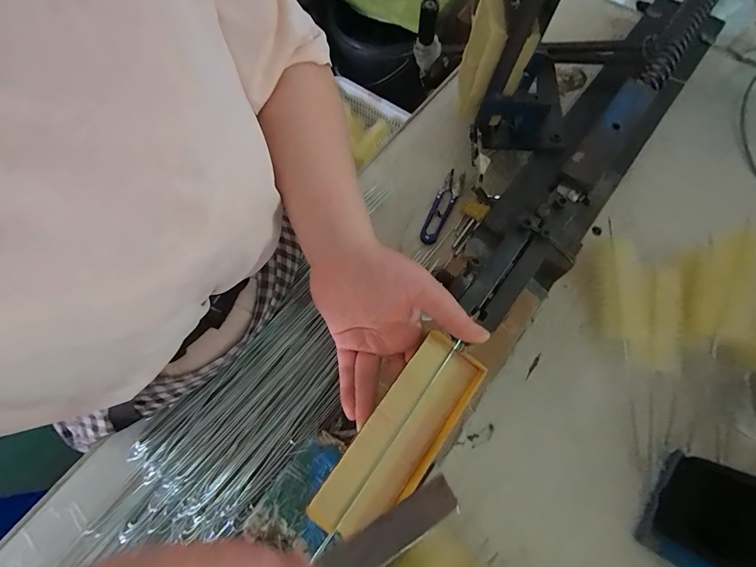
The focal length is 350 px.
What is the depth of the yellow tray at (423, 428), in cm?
23.0
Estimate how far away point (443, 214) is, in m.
0.45
